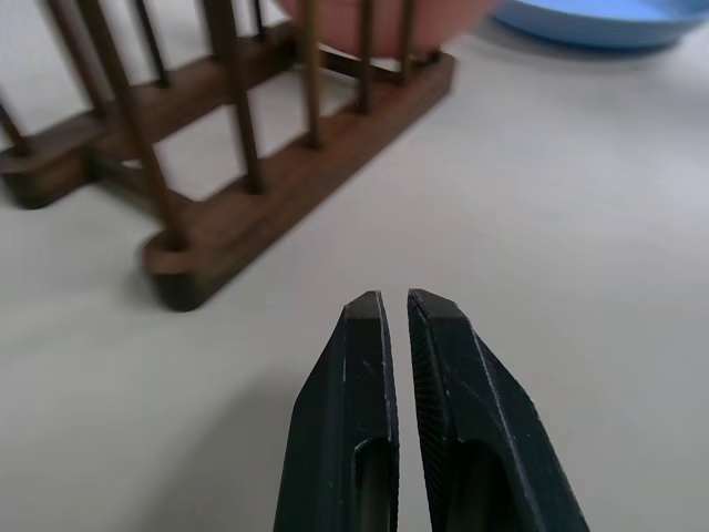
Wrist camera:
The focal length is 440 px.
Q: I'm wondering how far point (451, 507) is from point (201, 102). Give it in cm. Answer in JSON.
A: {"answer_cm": 23.3}
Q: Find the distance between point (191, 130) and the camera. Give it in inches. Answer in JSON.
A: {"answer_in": 9.1}
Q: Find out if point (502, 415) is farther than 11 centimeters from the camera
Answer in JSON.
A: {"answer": false}
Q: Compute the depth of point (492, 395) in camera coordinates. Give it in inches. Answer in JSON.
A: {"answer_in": 2.6}
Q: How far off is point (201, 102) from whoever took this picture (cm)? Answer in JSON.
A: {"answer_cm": 23.6}
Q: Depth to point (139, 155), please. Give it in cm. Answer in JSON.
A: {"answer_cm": 12.5}
